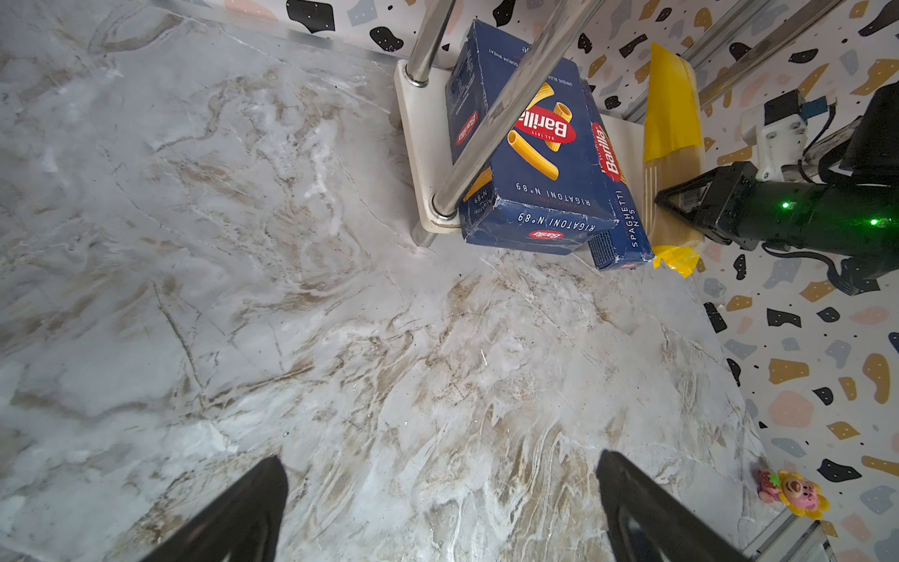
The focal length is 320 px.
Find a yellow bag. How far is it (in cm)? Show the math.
Position in the image: (672, 131)
Endpoints: (669, 266), (670, 52)
Apparent size = sqrt((670 - 669)**2 + (266 - 52)**2) = 214 px
Physical size ~ 26.8 cm
Distance = focal length * physical size / apparent size = 320 * 26.8 / 214 = 40.1 cm
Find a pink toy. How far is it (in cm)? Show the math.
Position in the image: (784, 486)
Endpoints: (787, 507), (800, 475)
Apparent size = sqrt((800 - 787)**2 + (507 - 475)**2) = 35 px
Physical size ~ 4.7 cm
Distance = focal length * physical size / apparent size = 320 * 4.7 / 35 = 43.0 cm
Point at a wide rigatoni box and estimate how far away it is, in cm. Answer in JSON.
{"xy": [535, 203], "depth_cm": 26.9}
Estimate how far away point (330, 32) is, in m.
0.423
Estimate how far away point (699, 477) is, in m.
0.436
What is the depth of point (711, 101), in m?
0.574
